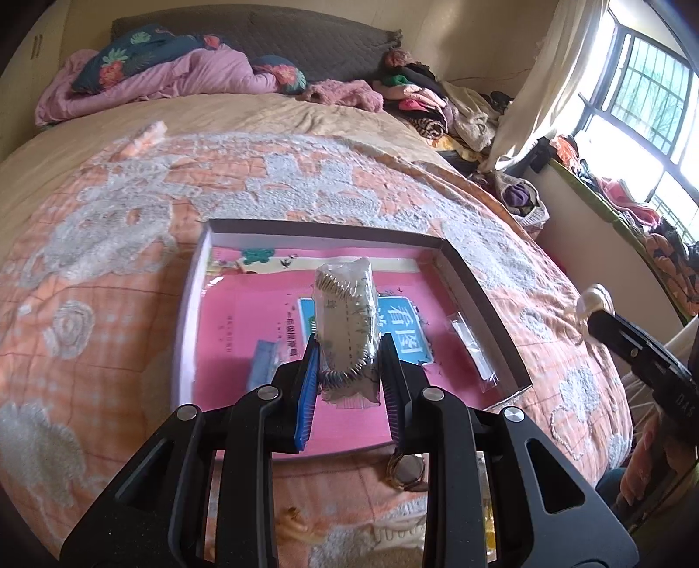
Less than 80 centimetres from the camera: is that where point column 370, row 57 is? no
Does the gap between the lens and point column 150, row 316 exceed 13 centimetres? yes
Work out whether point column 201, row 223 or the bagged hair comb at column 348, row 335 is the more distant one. point column 201, row 223
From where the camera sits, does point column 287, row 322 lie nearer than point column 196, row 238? yes
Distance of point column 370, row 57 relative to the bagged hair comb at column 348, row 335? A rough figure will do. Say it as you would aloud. two hundred two centimetres
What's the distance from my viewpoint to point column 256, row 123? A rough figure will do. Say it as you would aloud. sixty-three centimetres
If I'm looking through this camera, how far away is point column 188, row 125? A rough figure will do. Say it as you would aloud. fifty-five centimetres
